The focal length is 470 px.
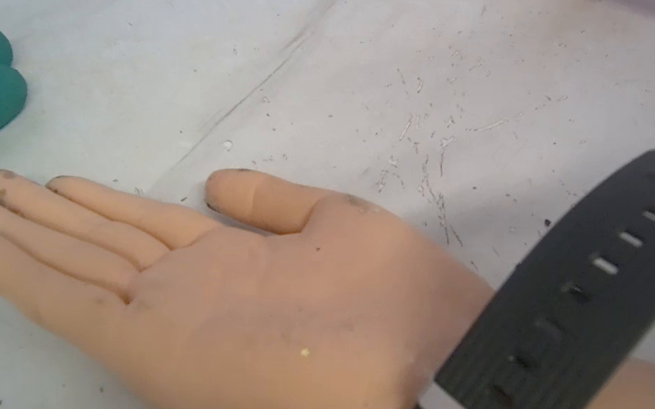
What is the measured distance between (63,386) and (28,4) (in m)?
0.201

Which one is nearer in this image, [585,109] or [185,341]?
[185,341]

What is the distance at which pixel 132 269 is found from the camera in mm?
134

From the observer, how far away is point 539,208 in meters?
0.203

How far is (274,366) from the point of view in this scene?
0.329ft

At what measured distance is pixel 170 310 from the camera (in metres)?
0.114

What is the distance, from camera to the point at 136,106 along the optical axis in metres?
0.219

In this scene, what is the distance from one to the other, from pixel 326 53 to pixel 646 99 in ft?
0.586

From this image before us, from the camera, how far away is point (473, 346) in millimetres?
81

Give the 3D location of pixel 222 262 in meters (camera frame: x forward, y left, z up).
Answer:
(0.129, 0.028, -0.015)

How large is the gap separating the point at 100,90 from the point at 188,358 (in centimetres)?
15.8

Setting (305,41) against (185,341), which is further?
(305,41)

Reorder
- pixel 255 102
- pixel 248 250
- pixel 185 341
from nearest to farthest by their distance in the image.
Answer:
1. pixel 185 341
2. pixel 248 250
3. pixel 255 102

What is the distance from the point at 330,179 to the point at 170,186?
64mm

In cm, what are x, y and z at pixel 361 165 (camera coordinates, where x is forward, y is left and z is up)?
(20.9, -1.5, 1.5)

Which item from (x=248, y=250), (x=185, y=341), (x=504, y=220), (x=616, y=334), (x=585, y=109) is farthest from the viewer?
(x=585, y=109)

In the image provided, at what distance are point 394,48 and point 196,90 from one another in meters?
0.109

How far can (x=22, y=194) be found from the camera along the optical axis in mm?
159

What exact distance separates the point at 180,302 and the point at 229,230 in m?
0.030

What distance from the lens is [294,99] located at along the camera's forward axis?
23.3cm

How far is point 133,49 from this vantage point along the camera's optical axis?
9.66 inches

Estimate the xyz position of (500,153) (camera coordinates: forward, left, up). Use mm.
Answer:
(223, -81, 21)

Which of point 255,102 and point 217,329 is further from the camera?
point 255,102
